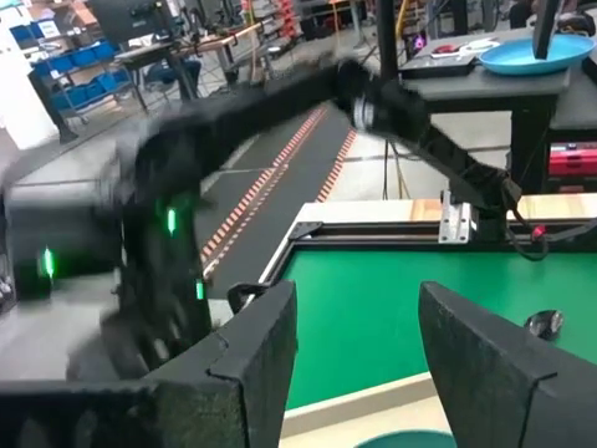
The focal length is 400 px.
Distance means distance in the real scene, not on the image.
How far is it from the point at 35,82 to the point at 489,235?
5639 millimetres

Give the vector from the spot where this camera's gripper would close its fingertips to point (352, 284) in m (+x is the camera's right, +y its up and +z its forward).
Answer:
(0.076, -0.082, 0.567)

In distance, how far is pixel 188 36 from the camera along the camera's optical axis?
13.801ft

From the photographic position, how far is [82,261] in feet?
0.986

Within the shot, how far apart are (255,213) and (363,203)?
176.3 cm

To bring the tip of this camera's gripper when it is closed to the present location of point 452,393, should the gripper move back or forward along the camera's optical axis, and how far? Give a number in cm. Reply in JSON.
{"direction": "back", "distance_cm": 2.6}

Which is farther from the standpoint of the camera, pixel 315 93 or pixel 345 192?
pixel 345 192

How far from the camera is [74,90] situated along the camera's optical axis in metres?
5.075

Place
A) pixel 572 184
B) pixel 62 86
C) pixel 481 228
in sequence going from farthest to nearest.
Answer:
1. pixel 62 86
2. pixel 572 184
3. pixel 481 228

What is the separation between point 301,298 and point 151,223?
40.5cm

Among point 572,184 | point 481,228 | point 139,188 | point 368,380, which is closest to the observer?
point 139,188

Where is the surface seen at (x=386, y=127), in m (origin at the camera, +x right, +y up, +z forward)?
(0.092, 0.101, 0.416)

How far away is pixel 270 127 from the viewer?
0.361 m

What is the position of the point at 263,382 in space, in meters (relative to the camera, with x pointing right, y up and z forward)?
(-0.006, -0.027, 0.070)

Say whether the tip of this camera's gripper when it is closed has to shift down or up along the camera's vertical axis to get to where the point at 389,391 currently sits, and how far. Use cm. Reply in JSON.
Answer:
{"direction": "down", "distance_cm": 17.8}

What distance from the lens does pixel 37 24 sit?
4781mm

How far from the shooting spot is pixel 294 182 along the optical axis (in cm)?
281.2

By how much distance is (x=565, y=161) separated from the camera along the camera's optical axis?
1.558m

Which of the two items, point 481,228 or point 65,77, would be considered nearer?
point 481,228

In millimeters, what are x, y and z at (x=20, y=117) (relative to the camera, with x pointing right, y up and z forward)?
(-3259, 1249, 4892)

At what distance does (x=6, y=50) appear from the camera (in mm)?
4637

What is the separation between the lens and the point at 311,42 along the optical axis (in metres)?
5.187

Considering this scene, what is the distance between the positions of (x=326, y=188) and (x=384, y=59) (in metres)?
1.634

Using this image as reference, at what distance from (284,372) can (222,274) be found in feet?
6.887

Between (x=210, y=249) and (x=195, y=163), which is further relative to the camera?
(x=210, y=249)

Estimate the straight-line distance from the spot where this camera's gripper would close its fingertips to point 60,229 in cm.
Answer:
26.3

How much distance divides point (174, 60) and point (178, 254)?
4.205 m
